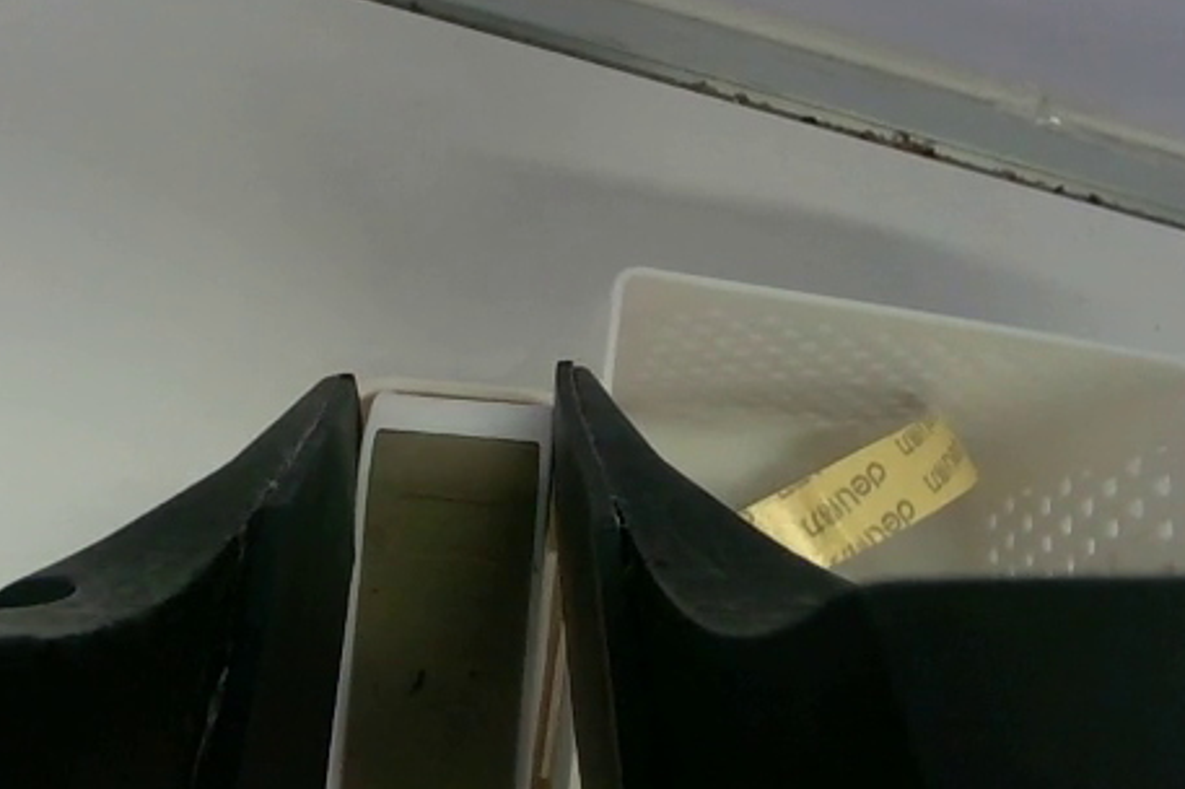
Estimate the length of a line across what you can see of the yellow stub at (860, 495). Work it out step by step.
Physical span ≈ 1.8 cm
Edge pixels: (843, 461), (884, 542)
Span in pixels = √((884 − 843)² + (542 − 461)²) = 91 px
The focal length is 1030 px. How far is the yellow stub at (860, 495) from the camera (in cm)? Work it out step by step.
Depth = focal length × physical span / span in pixels = 1030 × 1.8 / 91 = 20.4 cm
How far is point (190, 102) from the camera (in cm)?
33.2
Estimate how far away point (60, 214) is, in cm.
31.4
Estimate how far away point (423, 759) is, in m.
0.135
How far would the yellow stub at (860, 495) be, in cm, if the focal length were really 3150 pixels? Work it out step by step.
Depth = focal length × physical span / span in pixels = 3150 × 1.8 / 91 = 62.3 cm
